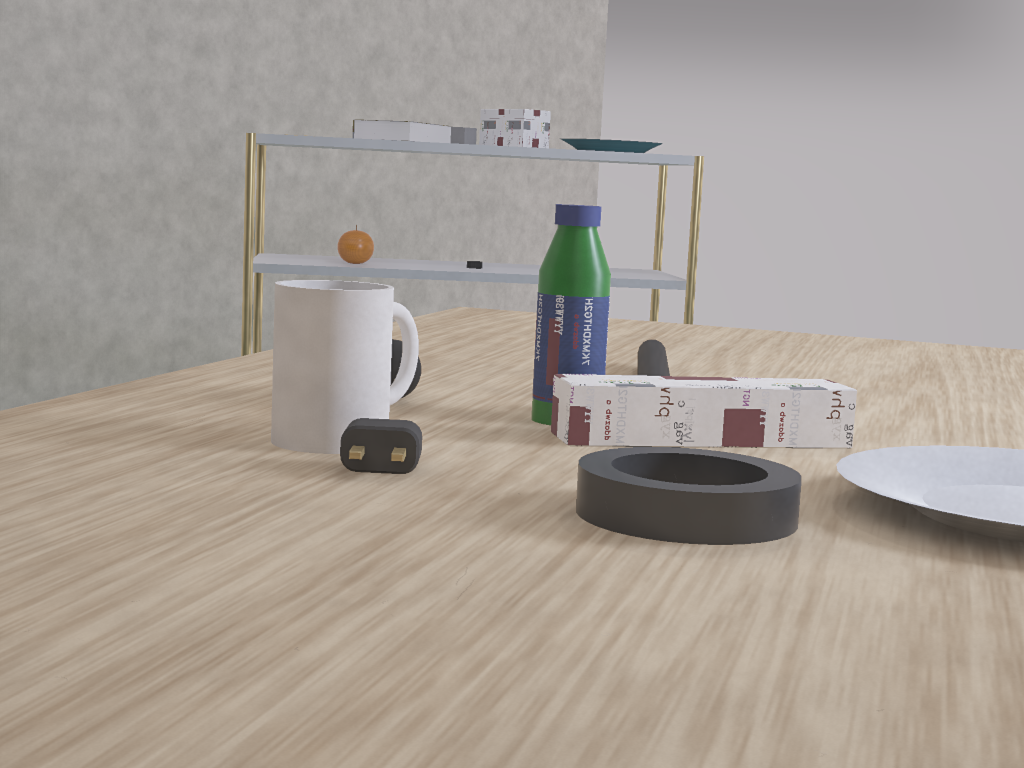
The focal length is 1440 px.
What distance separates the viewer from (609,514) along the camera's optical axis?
0.67 metres

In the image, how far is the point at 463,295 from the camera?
581.9 cm

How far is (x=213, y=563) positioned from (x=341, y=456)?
7.51 inches

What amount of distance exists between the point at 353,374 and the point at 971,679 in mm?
419

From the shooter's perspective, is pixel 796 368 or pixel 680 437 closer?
pixel 680 437

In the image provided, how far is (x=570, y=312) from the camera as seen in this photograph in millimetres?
927

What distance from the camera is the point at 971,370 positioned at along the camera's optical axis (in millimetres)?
1353

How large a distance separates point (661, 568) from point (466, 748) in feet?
0.70

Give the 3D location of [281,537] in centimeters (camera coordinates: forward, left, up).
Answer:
(62.5, 10.0, -6.7)

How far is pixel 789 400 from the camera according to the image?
0.89 meters

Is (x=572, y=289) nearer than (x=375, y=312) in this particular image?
No

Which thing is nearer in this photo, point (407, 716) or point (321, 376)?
point (407, 716)

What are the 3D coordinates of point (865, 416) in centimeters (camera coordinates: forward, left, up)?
(104.3, -25.7, -2.4)

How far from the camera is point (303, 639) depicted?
0.49 meters

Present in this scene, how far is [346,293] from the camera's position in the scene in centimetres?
80.0

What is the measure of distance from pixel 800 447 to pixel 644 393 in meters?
0.11

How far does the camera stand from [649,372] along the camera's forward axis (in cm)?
103.9
